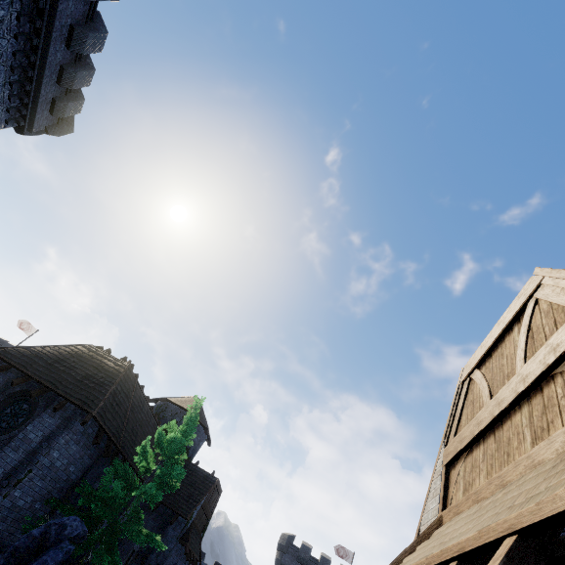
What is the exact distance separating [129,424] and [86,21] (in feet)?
67.9

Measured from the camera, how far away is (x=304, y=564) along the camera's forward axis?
37793 mm

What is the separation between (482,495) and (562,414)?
1.79 metres

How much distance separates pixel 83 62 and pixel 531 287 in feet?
77.8

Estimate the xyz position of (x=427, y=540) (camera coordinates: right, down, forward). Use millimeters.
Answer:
(2433, 4310, 5216)

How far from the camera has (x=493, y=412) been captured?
4.94m

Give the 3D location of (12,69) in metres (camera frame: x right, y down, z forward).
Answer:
(-13.50, -10.63, 15.78)

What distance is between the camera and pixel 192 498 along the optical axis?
21.7 metres

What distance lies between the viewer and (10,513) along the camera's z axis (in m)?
11.7

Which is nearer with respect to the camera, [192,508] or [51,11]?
[51,11]

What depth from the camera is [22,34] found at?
47.8 feet

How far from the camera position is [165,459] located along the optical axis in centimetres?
1549

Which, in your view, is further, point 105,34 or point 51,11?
point 105,34

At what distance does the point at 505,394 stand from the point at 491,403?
473 mm

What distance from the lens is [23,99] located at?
17566 mm

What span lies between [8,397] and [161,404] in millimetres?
13876

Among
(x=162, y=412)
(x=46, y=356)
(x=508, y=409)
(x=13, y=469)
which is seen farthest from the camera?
(x=162, y=412)

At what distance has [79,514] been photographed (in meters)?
13.1

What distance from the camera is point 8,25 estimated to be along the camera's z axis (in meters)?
13.9

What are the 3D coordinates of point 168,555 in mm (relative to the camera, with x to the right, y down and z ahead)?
(-6930, 16663, 19224)

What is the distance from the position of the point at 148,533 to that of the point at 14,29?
22613mm

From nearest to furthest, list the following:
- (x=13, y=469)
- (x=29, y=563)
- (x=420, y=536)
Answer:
(x=420, y=536) < (x=29, y=563) < (x=13, y=469)
